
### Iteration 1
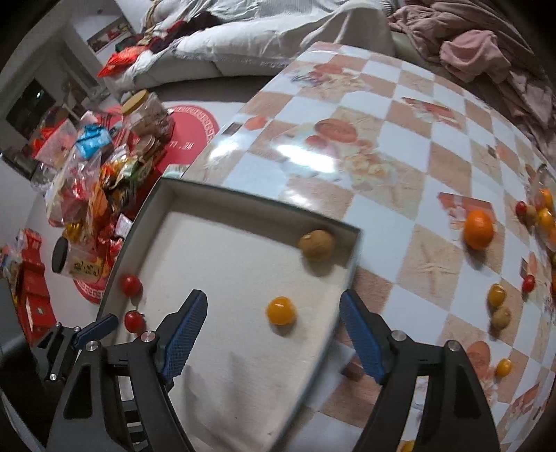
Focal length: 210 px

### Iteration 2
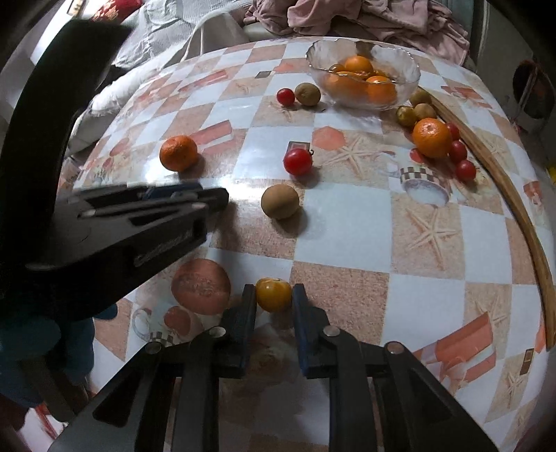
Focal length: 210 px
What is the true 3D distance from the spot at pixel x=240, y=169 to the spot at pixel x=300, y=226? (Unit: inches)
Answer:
3.0
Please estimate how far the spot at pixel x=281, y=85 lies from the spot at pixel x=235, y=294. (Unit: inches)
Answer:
9.6
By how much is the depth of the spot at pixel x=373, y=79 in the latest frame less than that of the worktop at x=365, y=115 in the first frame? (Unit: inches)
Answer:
2.9
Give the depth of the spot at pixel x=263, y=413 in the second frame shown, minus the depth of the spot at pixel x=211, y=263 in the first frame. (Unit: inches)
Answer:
-3.3
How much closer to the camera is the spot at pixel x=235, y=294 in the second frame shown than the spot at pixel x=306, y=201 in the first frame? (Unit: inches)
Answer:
2.2
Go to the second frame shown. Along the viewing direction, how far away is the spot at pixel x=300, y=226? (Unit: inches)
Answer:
5.8
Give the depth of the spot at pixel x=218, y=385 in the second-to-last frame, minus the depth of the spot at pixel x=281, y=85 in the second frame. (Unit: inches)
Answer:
-2.7
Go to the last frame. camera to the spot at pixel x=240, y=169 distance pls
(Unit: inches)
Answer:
7.0
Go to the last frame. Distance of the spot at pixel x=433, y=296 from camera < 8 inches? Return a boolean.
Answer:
True
